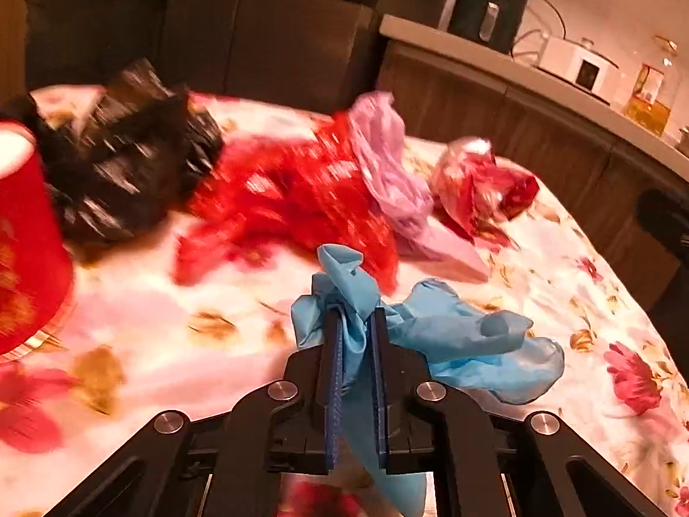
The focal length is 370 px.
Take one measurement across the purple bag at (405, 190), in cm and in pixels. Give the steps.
Physical size ~ 12.0 cm
Endpoints: (356, 100), (445, 262)
Apparent size = sqrt((445 - 356)**2 + (262 - 100)**2) = 185 px
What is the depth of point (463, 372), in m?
0.111
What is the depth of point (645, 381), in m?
0.206
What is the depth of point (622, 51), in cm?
98.3
